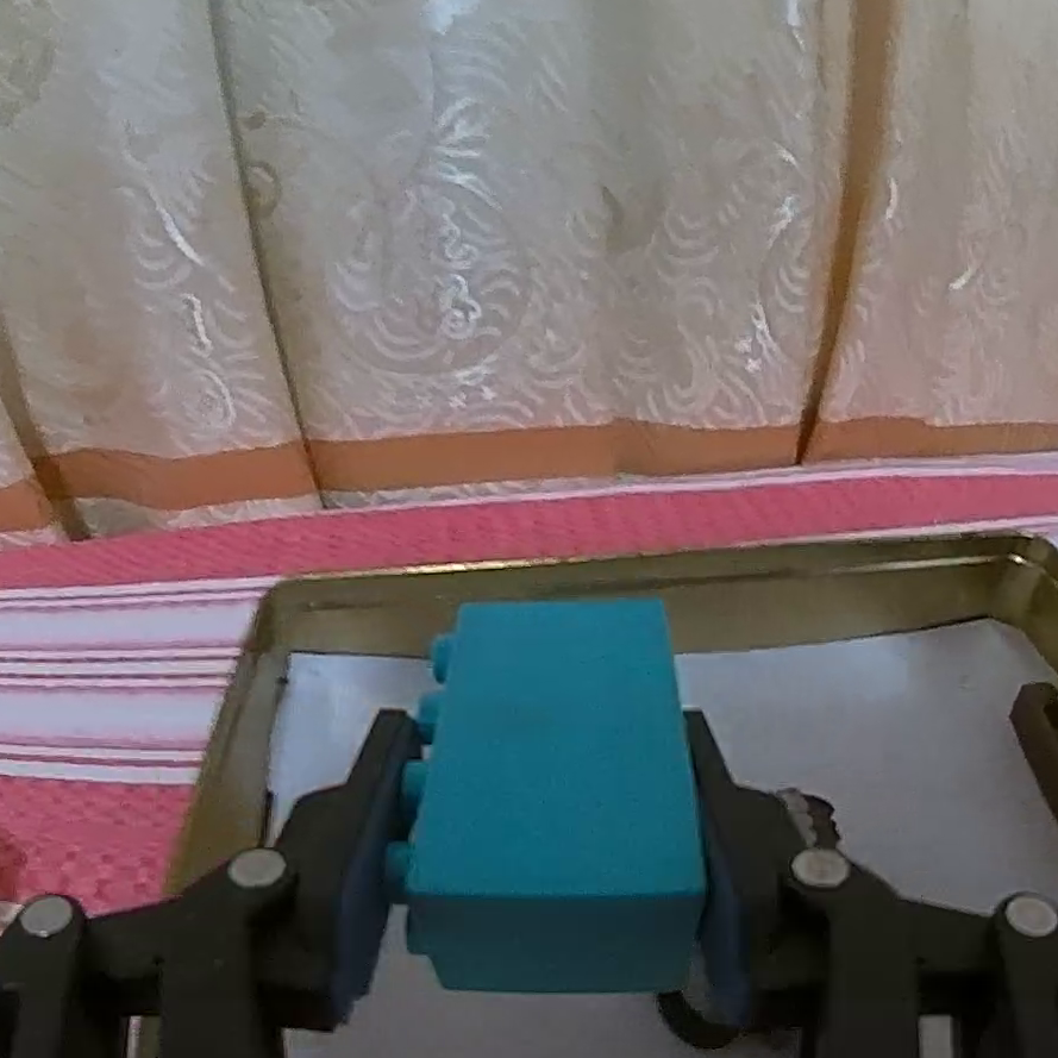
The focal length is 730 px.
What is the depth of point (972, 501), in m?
0.368
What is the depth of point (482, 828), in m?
0.090
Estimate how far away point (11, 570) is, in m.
0.309
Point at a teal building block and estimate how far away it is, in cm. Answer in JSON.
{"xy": [556, 853], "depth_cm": 8.7}
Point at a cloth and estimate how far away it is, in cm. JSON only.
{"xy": [26, 702], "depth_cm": 23.2}
